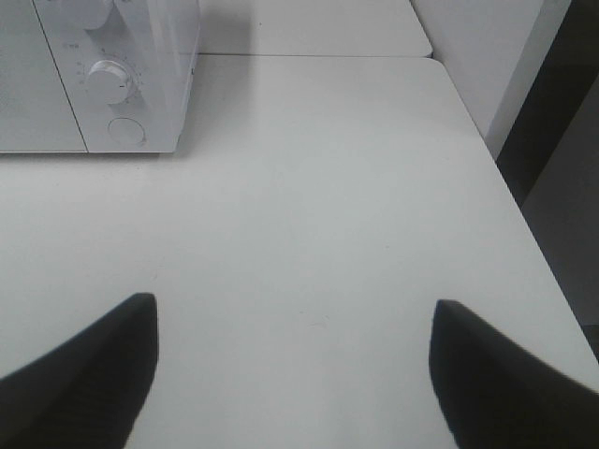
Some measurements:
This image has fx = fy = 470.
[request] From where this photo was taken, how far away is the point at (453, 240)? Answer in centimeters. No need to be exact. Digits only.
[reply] 45
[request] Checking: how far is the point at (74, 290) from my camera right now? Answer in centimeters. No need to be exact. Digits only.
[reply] 39
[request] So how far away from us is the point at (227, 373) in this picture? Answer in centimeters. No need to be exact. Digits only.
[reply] 35
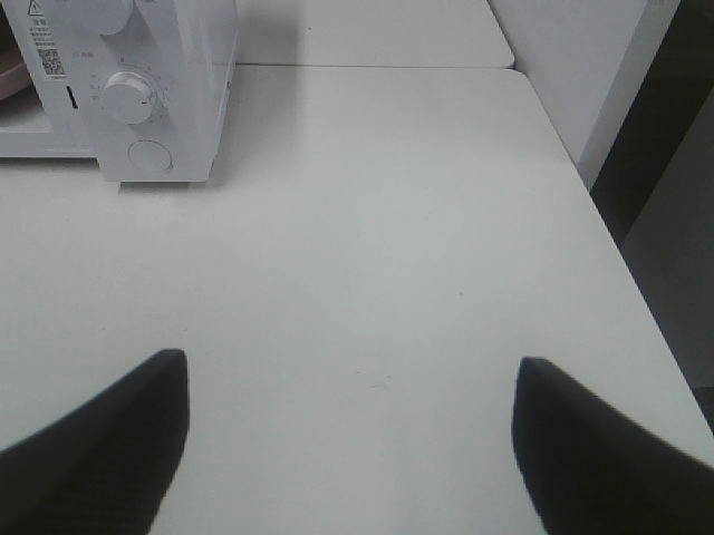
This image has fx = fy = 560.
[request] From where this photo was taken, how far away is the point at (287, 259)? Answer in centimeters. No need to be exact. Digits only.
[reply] 46
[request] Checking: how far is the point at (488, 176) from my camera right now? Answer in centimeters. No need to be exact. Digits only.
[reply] 54
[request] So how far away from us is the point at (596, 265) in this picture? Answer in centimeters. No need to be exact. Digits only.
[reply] 46
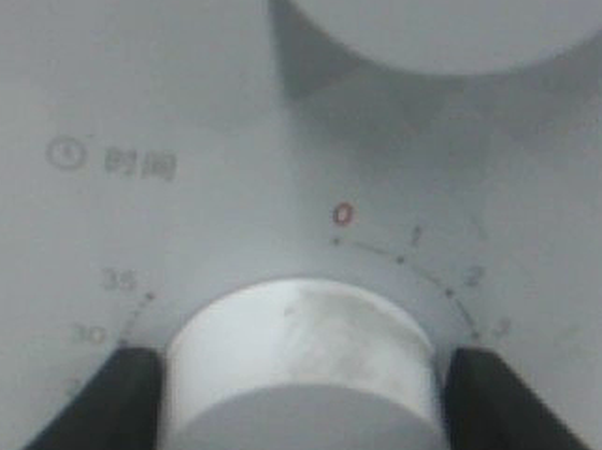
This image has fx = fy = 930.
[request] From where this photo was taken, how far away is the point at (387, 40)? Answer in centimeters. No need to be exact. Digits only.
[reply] 8
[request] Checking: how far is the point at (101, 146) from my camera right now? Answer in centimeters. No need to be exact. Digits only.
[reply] 10
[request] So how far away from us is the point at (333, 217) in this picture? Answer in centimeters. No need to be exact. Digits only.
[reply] 10
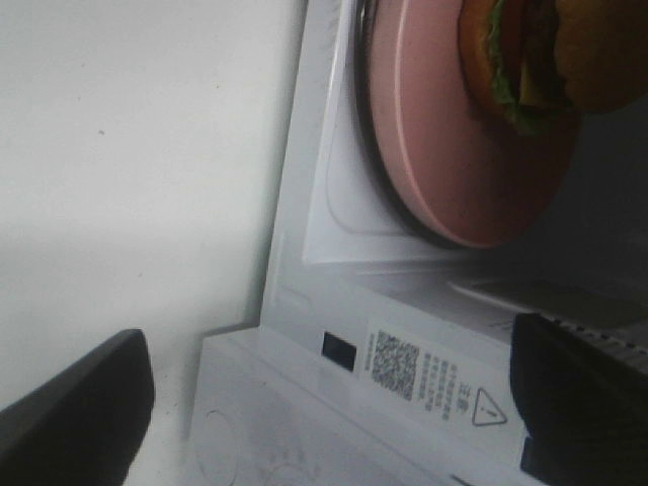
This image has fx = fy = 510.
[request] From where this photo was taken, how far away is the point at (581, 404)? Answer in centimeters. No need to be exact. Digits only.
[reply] 9
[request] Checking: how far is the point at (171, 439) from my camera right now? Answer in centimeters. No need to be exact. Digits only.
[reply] 27
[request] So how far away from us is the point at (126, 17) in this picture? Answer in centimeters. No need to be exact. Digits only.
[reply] 21
